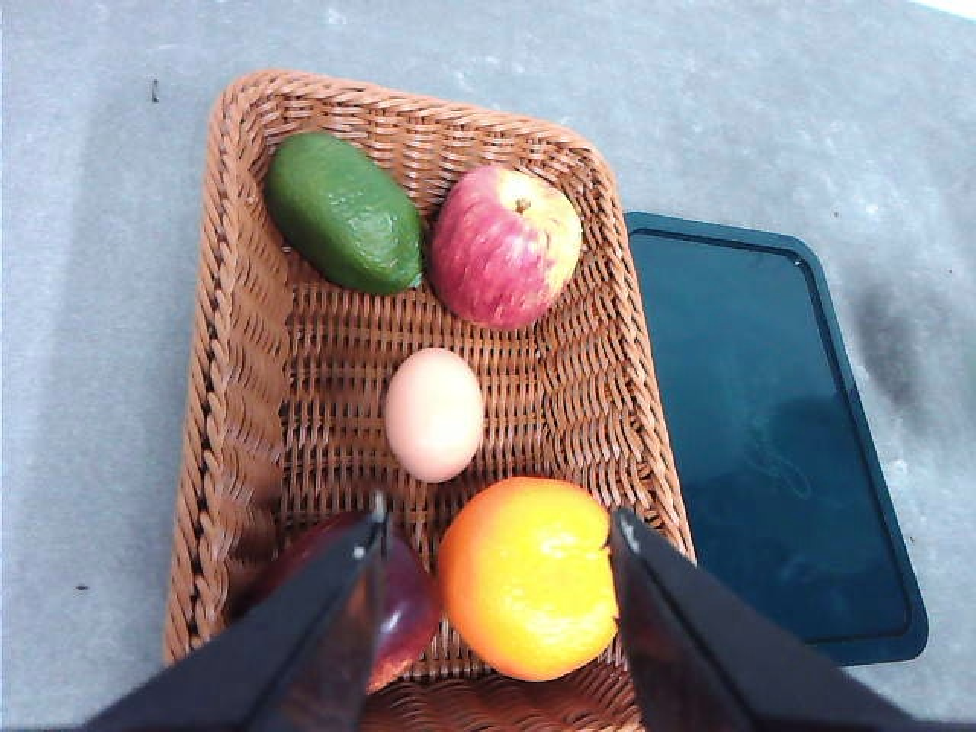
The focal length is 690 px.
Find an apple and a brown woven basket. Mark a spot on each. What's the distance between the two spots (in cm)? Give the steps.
Apple: pixel (504, 255), depth: about 30.6 cm
Brown woven basket: pixel (296, 354), depth: about 32.2 cm
Difference in the image plane: about 10.6 cm
Depth difference = 32.2 - 30.6 = 1.6 cm
Total distance = sqrt(difference in the image plane^2 + depth difference^2) = sqrt(10.6^2 + 1.6^2) = 10.7 cm
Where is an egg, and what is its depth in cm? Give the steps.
Pixel: (435, 404)
Edge pixels: (434, 348), (434, 482)
Size in pixels = 482 - 348 = 134 px
Actual size: about 5.9 cm
Distance = focal length * actual size / size in pixels = 690 * 5.9 / 134 = 30.4 cm
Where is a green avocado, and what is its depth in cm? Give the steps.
Pixel: (337, 206)
Edge pixels: (276, 151), (418, 282)
Size in pixels = sqrt((418 - 276)^2 + (282 - 151)^2) = 193 px
Actual size: about 8.4 cm
Distance = focal length * actual size / size in pixels = 690 * 8.4 / 193 = 30.0 cm
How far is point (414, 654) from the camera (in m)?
0.243
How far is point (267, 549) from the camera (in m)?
0.278
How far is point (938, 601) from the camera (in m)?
0.408
